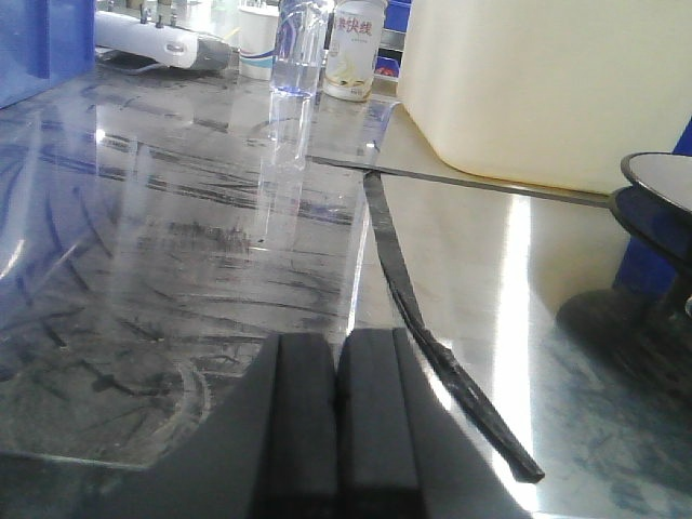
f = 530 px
The z-distance from the camera to point (328, 382) is 9.3cm.
Of point (590, 41) and point (385, 456), the one with the larger depth is point (590, 41).
The actual distance between point (78, 410) and point (144, 31) is close to 52.6cm.
By my estimate, point (671, 430) is 23.7cm from the camera.
The range from the camera to point (78, 410) is 19.0cm.
Point (118, 110) sits 49.8cm from the camera.
